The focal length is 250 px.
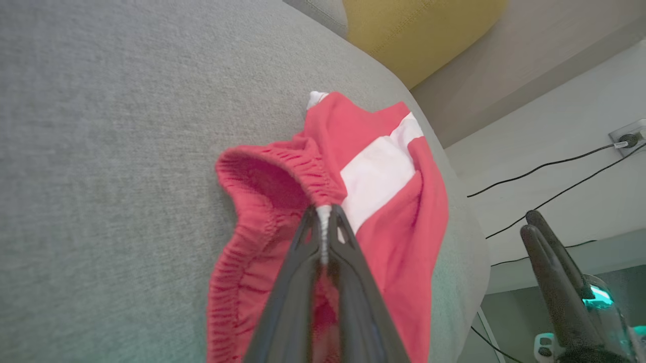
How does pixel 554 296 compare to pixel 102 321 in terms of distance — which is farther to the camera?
pixel 554 296

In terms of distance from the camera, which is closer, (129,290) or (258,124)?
(129,290)

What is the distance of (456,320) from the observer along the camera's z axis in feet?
0.930

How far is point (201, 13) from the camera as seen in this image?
179 millimetres

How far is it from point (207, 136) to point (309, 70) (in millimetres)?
167

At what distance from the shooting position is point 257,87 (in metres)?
0.185

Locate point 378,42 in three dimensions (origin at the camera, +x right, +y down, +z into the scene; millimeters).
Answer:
(143, -390, 632)

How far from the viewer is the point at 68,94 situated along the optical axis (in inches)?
3.78

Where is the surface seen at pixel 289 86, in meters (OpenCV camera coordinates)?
(-0.030, -0.093, 0.217)

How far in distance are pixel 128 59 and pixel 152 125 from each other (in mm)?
40

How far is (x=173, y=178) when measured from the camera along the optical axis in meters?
0.113

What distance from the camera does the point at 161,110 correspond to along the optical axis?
0.123m

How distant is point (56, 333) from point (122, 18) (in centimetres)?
15.3

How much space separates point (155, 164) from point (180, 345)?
7.7 cm

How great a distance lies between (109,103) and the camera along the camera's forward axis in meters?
0.106

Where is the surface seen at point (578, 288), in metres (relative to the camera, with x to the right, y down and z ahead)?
(0.189, 0.072, 0.173)

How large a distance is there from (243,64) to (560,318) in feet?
0.924

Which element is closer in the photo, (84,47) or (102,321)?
(102,321)

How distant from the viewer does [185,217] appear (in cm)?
11.1

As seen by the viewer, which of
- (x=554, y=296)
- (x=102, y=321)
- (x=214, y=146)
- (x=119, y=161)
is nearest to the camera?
(x=102, y=321)

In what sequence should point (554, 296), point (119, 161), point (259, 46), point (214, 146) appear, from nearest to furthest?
point (119, 161) → point (214, 146) → point (554, 296) → point (259, 46)

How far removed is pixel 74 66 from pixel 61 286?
93 mm

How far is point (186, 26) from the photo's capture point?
0.161m
